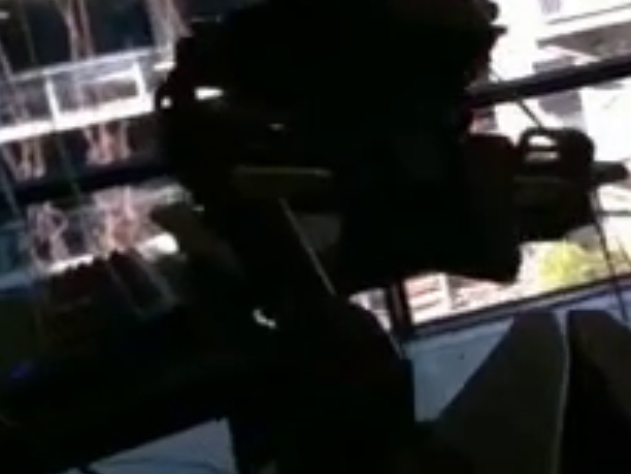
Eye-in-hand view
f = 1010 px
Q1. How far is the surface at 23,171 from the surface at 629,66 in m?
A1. 2.18

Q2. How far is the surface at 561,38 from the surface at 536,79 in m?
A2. 0.17

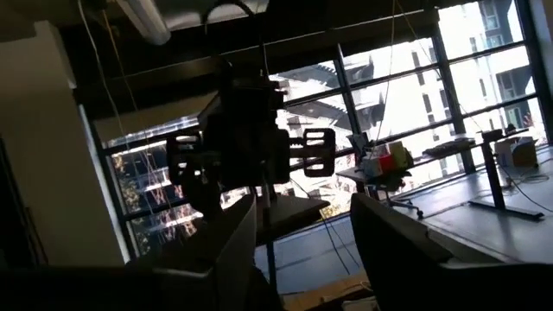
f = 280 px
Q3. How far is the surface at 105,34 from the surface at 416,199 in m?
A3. 4.25

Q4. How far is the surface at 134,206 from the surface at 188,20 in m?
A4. 2.24

